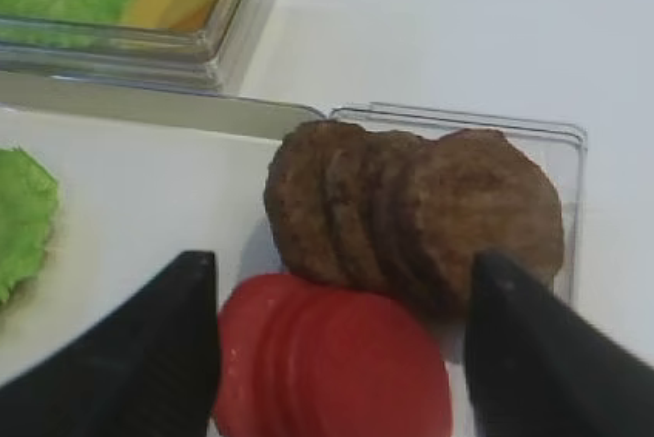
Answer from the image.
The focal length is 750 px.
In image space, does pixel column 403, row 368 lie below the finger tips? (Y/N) Y
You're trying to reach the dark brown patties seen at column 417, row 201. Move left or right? right
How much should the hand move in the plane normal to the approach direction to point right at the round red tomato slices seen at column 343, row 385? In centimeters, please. 0.1 right and 13.3 down
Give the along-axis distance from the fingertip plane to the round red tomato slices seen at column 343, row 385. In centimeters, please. 14.6
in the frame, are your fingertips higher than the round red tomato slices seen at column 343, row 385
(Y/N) Y
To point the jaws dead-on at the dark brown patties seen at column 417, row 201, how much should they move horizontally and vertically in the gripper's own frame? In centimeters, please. 3.4 right and 7.7 down
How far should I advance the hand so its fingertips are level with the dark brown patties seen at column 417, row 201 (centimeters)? 20.1
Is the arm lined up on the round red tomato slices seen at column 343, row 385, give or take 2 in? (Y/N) N
